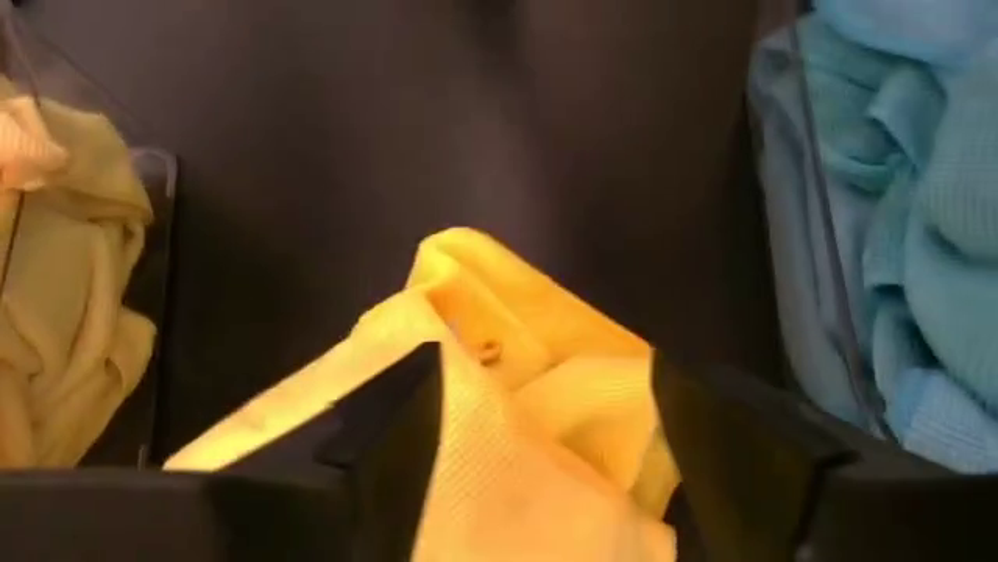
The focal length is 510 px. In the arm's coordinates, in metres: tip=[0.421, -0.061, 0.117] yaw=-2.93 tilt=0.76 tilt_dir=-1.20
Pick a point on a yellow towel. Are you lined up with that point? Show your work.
Yellow towel: at (555, 476)
Going straight down, the gripper lands at: (565, 418)
Offset right in the image ~ -0.003 m
Offset up in the image ~ -0.019 m
Image right, in the arm's axes = (cos(yaw), sin(yaw)) = (cos(-2.93), sin(-2.93)) = (-0.978, -0.210)
Image up, in the arm's axes = (-sin(yaw), cos(yaw)) = (0.210, -0.978)
Move = offset right * image right + offset up * image up = -0.003 * (-0.978, -0.210) + (-0.019) * (0.210, -0.978) = (-0.001, 0.019) m
New position = tip + move = (0.421, -0.061) + (-0.001, 0.019) = (0.420, -0.042) m
Distance to move = sqrt((-0.001)**2 + 0.019**2) = 0.019 m
Lined up (within 0.02 m)? 0.019 < 0.02, so yes
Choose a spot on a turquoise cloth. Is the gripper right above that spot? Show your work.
Turquoise cloth: at (906, 131)
Going straight down, the gripper lands at: (565, 418)
Offset right in the image ~ 0.112 m
Offset up in the image ~ 0.079 m
Image right, in the arm's axes = (cos(yaw), sin(yaw)) = (cos(-2.93), sin(-2.93)) = (-0.978, -0.210)
Image up, in the arm's axes = (-sin(yaw), cos(yaw)) = (0.210, -0.978)
Move = offset right * image right + offset up * image up = 0.112 * (-0.978, -0.210) + 0.079 * (0.210, -0.978) = (-0.093, -0.101) m
New position = tip + move = (0.421, -0.061) + (-0.093, -0.101) = (0.328, -0.162) m
Distance to move = sqrt((-0.093)**2 + (-0.101)**2) = 0.137 m
Lined up (within 0.02 m)? 0.137 >= 0.02, so no
